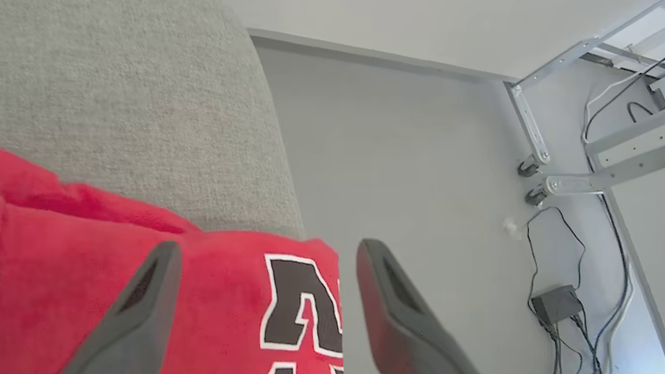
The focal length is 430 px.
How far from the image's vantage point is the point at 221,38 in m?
0.318

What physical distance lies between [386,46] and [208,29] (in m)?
0.554

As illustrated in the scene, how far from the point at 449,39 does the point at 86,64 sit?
2.444 ft

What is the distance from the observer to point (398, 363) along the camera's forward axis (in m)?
0.081

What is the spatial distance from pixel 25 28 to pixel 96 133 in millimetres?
76

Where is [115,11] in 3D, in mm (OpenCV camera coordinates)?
(-138, -113, 265)

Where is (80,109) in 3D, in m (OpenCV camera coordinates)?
(-0.133, -0.042, 0.215)

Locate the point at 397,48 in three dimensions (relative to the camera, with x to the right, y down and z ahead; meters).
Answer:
(0.114, -0.251, 0.836)

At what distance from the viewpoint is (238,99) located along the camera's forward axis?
0.292 m

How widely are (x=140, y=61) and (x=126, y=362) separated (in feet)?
0.764

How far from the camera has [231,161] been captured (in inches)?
10.25

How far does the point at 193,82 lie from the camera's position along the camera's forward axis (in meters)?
0.274

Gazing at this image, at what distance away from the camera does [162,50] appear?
10.74 inches

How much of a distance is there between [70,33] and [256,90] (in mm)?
124

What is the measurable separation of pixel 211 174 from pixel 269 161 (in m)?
0.046

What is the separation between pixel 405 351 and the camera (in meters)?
0.079

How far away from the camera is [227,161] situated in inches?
10.18

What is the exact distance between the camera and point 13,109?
0.193 m
